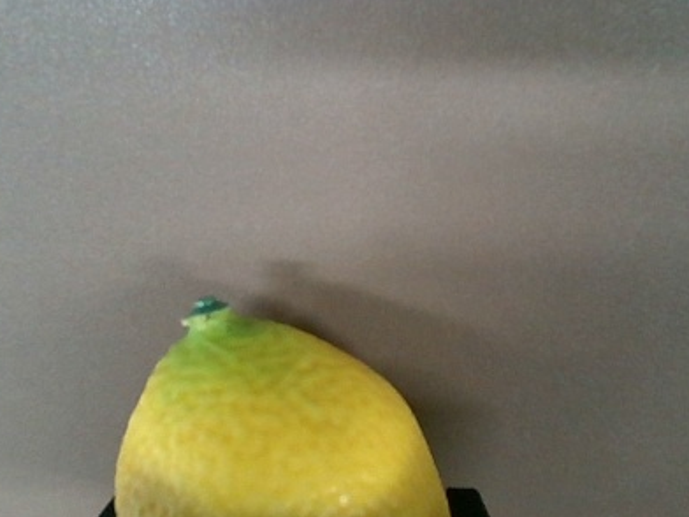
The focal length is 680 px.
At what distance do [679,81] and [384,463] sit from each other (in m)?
0.087

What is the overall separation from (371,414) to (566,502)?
6.8 centimetres

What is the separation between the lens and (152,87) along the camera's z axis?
5.25 inches

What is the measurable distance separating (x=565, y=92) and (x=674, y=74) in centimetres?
1.9

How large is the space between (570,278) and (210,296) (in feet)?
0.254

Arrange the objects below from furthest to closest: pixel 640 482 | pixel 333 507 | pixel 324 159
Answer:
pixel 640 482
pixel 324 159
pixel 333 507

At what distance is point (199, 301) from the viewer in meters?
0.141

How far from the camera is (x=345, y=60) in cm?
12.7

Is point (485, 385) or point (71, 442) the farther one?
point (71, 442)

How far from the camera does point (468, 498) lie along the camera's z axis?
0.472ft

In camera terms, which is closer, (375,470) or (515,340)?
(375,470)

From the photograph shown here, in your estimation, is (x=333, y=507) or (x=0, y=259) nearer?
(x=333, y=507)

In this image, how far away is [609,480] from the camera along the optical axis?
16.1 cm

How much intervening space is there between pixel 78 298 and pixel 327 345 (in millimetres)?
60

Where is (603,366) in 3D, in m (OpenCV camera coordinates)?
(0.057, 0.024, 0.148)

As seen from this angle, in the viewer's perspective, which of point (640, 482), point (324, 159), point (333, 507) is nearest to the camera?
point (333, 507)

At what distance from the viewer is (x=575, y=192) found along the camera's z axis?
13.3 cm

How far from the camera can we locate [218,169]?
139 millimetres

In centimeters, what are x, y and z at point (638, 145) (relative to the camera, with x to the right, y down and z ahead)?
(5.5, -2.1, 12.8)

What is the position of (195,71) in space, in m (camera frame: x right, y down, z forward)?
(-0.028, -0.036, 0.131)

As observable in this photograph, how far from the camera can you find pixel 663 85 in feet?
0.403

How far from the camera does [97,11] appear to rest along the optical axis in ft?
0.422

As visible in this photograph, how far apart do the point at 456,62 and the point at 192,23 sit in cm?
4.9
